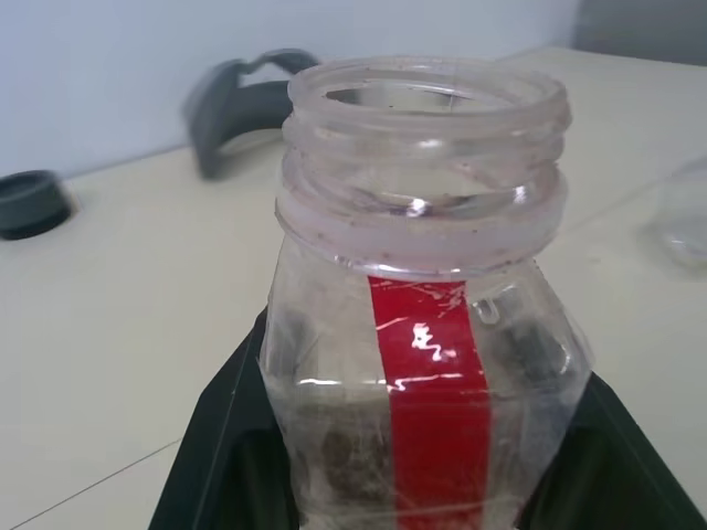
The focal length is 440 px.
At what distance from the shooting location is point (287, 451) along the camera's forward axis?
0.063 m

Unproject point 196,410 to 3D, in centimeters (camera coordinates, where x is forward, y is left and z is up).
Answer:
(6.3, 2.3, -2.1)

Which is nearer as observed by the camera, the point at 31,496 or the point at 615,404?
the point at 615,404

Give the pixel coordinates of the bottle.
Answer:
(425,332)

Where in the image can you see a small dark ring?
(28,201)

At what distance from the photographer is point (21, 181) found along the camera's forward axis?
406mm

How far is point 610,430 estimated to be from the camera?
2.47 inches

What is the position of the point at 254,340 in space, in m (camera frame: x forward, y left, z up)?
(0.072, 0.016, -0.012)

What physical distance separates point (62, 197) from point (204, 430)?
0.437 m

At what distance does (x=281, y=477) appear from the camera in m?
0.064

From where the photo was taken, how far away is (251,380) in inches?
2.59

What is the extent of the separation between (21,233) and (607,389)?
46.6 centimetres

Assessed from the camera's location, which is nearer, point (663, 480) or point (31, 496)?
point (663, 480)

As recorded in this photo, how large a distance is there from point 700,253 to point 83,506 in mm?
373

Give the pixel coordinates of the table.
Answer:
[123,320]

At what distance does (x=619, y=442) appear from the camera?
0.061 meters

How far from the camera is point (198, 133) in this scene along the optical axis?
44.4cm

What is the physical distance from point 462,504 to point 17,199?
1.486 ft

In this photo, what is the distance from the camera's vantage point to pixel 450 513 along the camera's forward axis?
0.062 m
